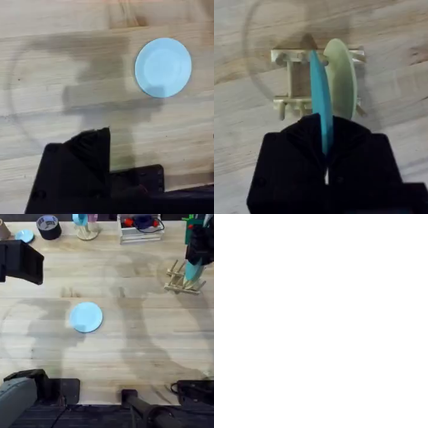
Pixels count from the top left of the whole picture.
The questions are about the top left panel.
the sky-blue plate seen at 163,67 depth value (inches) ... 18
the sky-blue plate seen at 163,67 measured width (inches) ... 5
